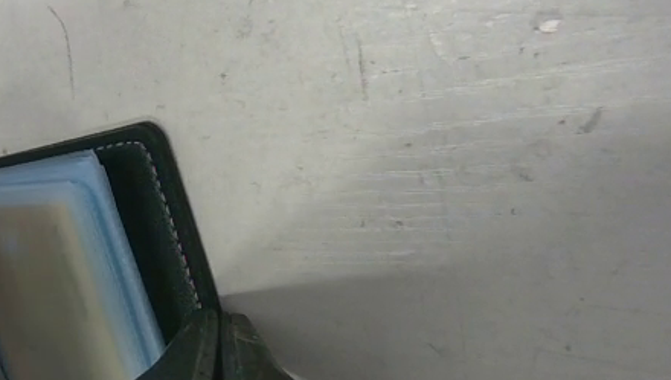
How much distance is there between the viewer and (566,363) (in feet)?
0.387

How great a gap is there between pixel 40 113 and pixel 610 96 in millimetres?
119

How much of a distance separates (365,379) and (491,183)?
0.165ft

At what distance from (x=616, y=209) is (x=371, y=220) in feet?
0.130

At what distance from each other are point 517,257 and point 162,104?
0.074 m

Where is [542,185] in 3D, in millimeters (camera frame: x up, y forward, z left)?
(0, 110, -32)

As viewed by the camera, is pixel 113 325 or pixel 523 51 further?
pixel 113 325

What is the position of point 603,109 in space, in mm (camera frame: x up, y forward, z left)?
(11, 103, -38)

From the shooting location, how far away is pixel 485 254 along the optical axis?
11.7cm

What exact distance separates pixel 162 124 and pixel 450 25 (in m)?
0.062

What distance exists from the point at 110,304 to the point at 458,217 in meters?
0.084

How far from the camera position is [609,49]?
10.0 centimetres

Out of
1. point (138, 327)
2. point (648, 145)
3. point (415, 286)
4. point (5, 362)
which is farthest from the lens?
point (5, 362)

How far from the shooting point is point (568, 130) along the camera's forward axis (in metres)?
0.106

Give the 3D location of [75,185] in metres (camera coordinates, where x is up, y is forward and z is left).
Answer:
(0.001, 0.143, 0.059)

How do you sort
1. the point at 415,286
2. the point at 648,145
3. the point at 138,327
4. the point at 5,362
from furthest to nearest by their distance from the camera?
the point at 5,362, the point at 138,327, the point at 415,286, the point at 648,145

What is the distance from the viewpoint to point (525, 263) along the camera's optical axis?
11.5cm

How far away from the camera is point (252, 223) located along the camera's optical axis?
13.5 cm

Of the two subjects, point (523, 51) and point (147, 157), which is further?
point (147, 157)

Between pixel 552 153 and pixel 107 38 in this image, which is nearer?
pixel 552 153

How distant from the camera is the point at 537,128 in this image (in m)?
0.108

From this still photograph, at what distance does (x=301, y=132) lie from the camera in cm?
12.4

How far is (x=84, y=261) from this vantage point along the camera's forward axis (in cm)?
14.9
